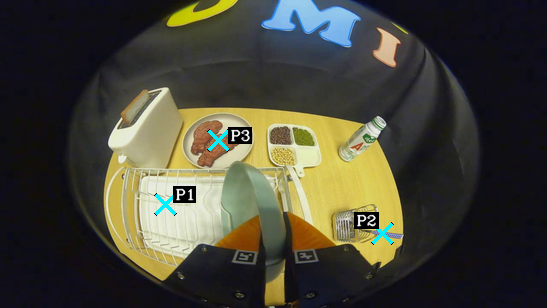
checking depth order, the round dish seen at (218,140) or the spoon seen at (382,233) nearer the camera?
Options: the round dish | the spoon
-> the spoon
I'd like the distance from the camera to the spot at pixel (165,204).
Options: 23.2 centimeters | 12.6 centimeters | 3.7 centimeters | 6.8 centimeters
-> 23.2 centimeters
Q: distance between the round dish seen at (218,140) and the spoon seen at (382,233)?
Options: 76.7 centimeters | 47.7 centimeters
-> 47.7 centimeters
